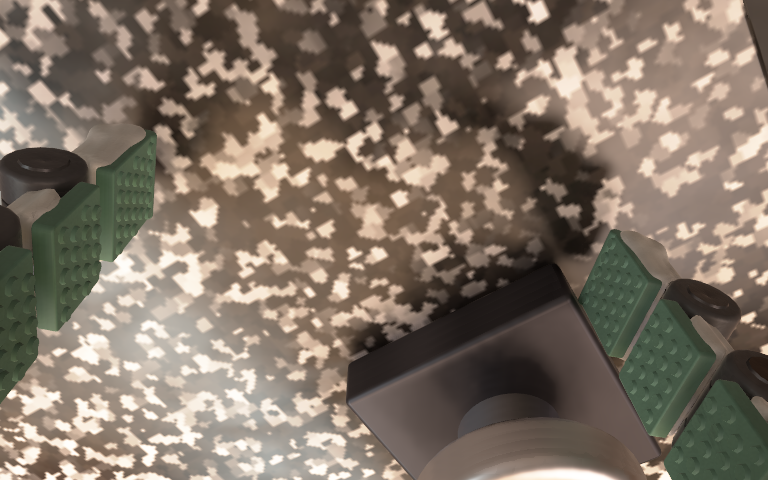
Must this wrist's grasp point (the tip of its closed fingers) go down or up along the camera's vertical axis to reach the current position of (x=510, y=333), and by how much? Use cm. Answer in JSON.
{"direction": "down", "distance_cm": 2.8}

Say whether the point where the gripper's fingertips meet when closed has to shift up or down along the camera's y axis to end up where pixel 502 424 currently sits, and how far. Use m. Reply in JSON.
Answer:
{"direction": "down", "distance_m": 0.046}

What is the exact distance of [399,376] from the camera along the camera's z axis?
0.169 m

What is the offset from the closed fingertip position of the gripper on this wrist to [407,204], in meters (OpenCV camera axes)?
(0.007, -0.006, 0.013)

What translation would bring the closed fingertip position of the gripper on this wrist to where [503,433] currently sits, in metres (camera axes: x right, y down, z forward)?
(0.028, 0.048, -0.009)

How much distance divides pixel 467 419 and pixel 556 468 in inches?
1.71

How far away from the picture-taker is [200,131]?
15.2 cm

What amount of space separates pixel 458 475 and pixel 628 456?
0.041 m

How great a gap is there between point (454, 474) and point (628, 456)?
0.136ft

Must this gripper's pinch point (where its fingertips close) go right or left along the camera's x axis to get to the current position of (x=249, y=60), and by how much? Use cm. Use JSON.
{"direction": "left", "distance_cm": 3.1}

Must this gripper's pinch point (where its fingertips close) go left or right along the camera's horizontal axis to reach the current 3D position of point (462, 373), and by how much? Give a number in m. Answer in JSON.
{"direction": "right", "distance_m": 0.022}

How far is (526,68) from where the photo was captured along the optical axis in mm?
145

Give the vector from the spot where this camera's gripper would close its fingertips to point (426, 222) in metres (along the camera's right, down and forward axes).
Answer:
(0.012, -0.001, 0.016)

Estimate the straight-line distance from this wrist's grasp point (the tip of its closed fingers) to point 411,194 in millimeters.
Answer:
16

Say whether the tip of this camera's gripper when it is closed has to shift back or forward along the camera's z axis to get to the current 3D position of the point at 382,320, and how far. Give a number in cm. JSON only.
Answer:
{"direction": "forward", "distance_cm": 3.2}

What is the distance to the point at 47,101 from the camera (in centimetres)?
14.8

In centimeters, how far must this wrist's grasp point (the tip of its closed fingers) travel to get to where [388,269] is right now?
2.6

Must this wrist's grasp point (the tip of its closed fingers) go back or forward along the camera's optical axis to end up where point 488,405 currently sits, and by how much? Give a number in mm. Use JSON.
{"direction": "forward", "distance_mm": 21}

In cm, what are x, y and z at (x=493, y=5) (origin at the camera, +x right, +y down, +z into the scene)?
(2.5, -5.3, 13.8)

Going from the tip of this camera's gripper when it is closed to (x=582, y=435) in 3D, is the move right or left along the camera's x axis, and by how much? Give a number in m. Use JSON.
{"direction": "right", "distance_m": 0.046}
